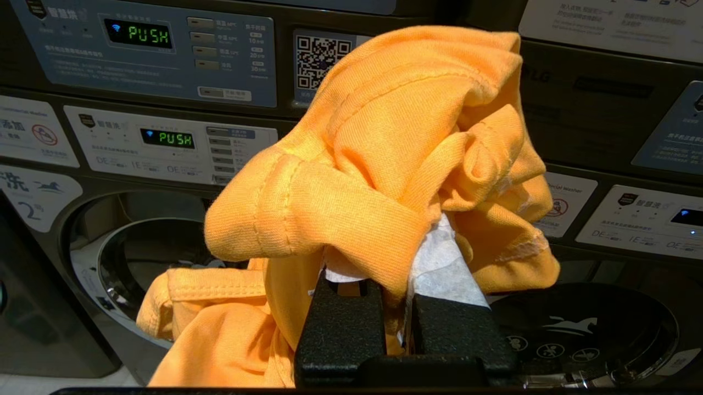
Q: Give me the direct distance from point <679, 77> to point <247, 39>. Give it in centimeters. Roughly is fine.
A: about 45 cm
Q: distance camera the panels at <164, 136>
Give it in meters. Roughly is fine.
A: about 0.48 m
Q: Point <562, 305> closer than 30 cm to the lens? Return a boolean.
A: false
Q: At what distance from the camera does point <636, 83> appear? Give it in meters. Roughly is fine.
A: about 0.37 m
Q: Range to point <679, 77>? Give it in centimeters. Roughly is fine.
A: about 36 cm
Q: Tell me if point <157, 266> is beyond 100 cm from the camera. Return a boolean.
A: false
